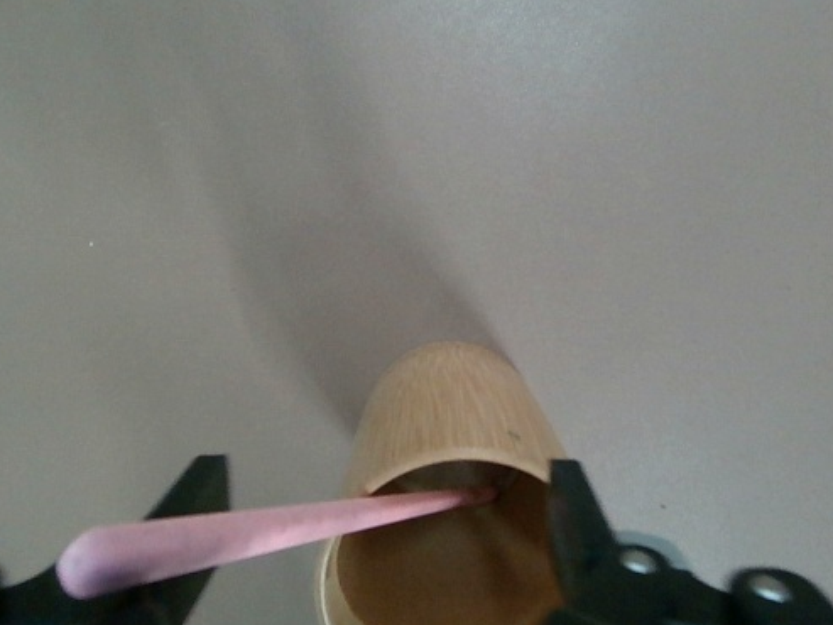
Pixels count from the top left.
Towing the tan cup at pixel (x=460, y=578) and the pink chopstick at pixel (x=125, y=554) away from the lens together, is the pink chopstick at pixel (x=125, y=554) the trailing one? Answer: yes
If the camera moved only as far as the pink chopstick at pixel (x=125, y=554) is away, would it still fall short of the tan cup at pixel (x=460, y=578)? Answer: yes
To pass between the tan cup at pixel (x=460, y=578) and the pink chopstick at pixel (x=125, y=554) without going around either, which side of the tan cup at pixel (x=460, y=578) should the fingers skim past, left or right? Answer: left
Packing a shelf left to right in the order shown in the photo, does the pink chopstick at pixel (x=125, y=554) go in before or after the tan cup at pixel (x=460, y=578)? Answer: before
